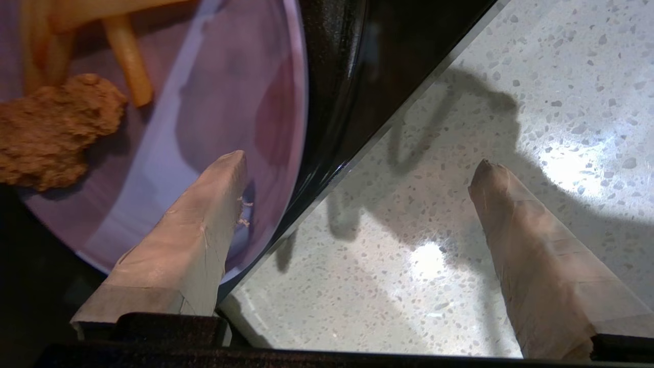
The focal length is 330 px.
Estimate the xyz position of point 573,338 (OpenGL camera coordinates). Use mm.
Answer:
(51, -32, -68)

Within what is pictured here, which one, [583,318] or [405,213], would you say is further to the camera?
[405,213]

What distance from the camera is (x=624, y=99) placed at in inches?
5.20

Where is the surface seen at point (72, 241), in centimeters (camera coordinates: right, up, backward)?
(-13.6, -3.0, -17.7)

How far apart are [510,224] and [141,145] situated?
172 mm

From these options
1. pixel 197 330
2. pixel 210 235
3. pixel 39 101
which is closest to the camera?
pixel 197 330

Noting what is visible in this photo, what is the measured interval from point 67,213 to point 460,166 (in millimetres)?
209

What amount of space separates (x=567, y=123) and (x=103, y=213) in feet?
0.774

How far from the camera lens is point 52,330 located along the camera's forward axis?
0.215 meters

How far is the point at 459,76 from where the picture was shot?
0.149 m

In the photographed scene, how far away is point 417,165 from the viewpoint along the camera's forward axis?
0.168 m

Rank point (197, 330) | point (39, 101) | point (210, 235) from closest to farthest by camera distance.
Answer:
point (197, 330)
point (210, 235)
point (39, 101)

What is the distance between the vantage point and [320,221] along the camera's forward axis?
199 mm

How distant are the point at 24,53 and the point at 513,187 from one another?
0.216 meters

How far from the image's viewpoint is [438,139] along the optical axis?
0.527ft

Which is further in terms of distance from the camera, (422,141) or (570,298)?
(422,141)

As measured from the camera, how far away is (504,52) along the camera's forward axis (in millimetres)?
140

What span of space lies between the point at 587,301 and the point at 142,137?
0.188 meters

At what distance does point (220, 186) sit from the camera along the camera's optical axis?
0.352 feet

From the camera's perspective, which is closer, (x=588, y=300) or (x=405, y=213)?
(x=588, y=300)

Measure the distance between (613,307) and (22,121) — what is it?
0.742 ft

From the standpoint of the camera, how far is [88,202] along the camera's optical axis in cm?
18.4

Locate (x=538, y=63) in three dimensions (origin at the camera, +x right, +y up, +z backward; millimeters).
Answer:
(89, 51, -138)
